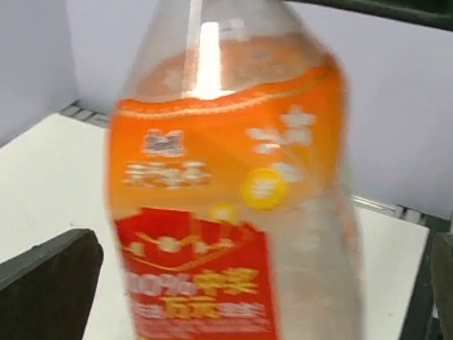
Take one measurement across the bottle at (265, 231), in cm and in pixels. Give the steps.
Real size ≈ 6.3 cm
Edge pixels: (118, 242), (352, 225)
Size in pixels = √((352 − 118)² + (242 − 225)²) = 235 px
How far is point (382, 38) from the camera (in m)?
0.817
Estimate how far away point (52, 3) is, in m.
0.962
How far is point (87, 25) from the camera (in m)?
1.005
